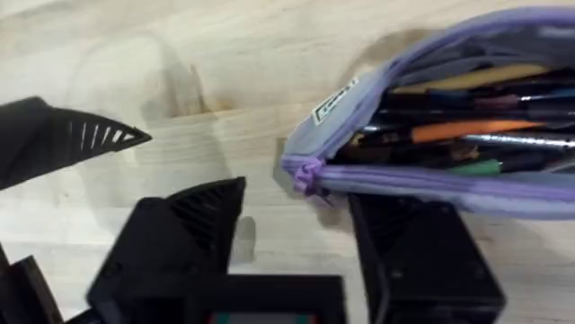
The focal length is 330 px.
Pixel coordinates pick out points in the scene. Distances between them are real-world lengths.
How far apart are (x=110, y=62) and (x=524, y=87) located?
36.2 centimetres

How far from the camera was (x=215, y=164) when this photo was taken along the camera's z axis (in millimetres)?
320

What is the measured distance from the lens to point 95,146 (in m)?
0.21

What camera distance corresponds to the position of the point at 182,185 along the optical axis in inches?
13.37

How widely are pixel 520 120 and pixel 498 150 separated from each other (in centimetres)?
2.4

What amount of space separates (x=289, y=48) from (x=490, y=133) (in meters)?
0.16

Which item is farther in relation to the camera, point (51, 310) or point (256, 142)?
point (256, 142)

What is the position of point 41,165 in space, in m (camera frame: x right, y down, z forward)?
(-0.143, 0.005, 0.188)

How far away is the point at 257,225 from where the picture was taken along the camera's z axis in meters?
0.32

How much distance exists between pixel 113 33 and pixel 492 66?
13.24 inches

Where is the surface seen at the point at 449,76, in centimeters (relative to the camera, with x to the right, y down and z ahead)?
(9.8, -5.0, 20.4)

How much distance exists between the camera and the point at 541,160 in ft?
0.67

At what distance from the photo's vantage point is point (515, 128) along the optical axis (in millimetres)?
199

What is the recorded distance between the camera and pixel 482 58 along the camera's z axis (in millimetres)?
193

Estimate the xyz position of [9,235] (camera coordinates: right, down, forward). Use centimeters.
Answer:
(-39.8, 11.0, 46.3)

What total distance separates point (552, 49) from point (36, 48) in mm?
480

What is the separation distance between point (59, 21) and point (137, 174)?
18.4 centimetres

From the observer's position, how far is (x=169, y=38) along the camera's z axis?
12.20 inches

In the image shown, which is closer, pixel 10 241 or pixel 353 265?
pixel 353 265

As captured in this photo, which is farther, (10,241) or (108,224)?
(10,241)

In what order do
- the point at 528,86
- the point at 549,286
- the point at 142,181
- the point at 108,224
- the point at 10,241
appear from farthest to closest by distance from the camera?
the point at 10,241 > the point at 108,224 > the point at 142,181 > the point at 549,286 > the point at 528,86

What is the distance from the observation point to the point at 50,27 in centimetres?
36.0

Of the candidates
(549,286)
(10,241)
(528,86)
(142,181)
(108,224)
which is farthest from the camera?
(10,241)
